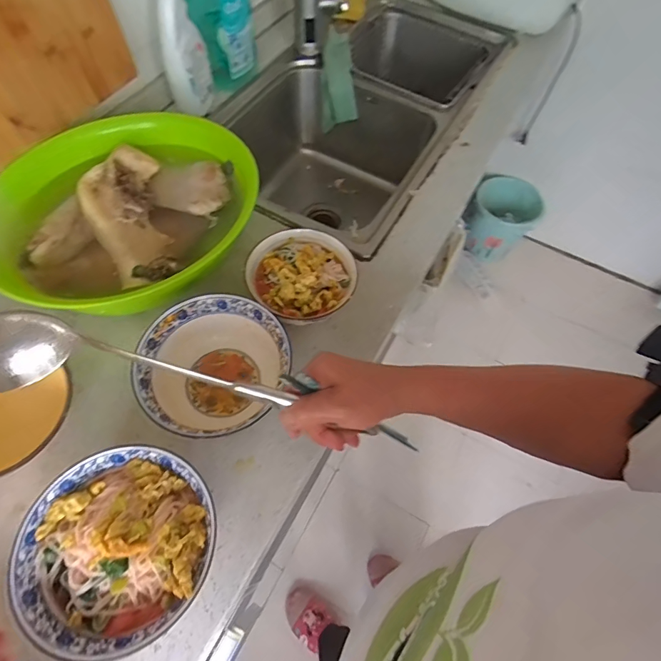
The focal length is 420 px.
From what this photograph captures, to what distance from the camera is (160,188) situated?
610 mm

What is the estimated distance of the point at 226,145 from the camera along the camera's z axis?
2.001 ft

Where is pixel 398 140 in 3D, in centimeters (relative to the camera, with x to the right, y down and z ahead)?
(14.4, -40.1, 88.8)

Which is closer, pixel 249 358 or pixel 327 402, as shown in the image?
pixel 327 402

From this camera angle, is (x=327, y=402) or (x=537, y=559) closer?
(x=537, y=559)

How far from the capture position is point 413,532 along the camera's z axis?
3.758 feet

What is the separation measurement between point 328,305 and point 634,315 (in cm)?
139.5

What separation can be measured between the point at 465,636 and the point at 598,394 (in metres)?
0.224

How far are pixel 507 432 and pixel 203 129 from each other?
558mm

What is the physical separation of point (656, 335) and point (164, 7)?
777 mm

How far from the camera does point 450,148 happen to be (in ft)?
2.555

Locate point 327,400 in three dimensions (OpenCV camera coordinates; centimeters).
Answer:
(-0.3, 5.6, 33.8)

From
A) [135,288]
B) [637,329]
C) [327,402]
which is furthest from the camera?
[637,329]

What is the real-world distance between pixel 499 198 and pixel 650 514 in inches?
56.74

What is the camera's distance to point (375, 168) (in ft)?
3.149

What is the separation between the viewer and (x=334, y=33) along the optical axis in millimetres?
867

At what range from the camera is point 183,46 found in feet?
2.237

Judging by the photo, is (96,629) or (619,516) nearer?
(619,516)

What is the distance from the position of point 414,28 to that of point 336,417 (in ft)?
3.395

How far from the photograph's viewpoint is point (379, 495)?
3.849ft

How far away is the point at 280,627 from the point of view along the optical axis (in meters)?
1.051

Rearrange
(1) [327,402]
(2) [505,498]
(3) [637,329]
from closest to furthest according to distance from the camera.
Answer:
(1) [327,402] → (2) [505,498] → (3) [637,329]

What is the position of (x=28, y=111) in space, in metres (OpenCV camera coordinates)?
(-0.398, -0.289, 0.554)
